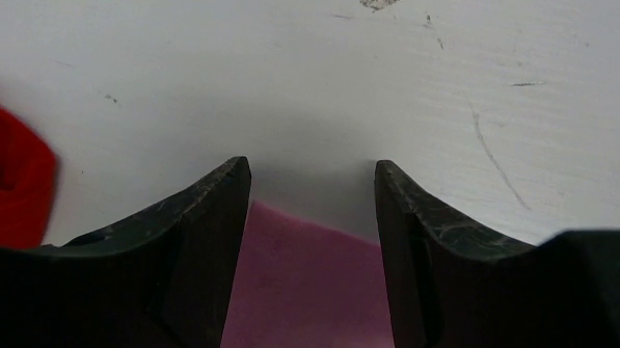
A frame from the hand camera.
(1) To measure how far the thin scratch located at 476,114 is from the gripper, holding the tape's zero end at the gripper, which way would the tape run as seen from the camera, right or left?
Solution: right
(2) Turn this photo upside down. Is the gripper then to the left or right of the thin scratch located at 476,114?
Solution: right
